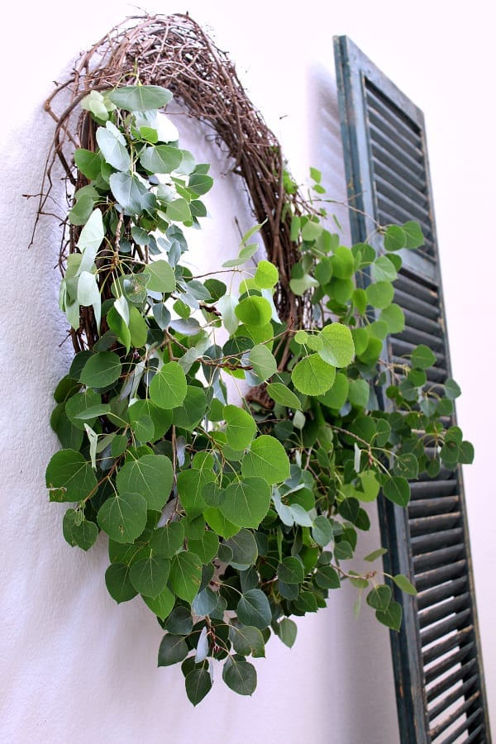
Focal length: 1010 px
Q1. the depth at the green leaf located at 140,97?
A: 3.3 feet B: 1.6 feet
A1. A

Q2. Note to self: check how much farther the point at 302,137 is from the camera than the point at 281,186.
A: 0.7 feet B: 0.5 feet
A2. A

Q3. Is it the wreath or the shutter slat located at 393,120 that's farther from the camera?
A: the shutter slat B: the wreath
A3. A

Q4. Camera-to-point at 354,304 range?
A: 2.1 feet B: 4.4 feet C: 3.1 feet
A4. B

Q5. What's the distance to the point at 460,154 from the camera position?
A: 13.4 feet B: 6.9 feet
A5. B

